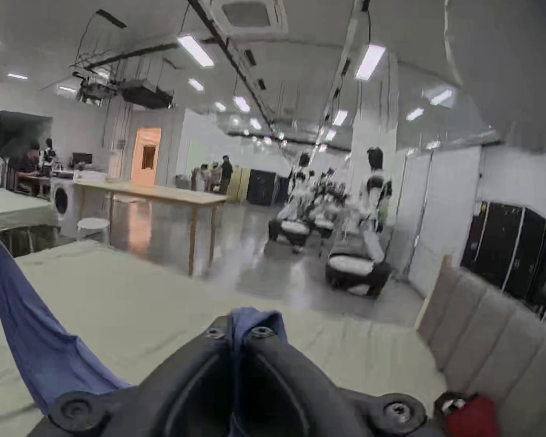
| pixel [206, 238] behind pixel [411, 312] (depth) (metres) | 1.59 |
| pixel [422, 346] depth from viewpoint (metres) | 0.72 |
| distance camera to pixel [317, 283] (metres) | 2.46 |
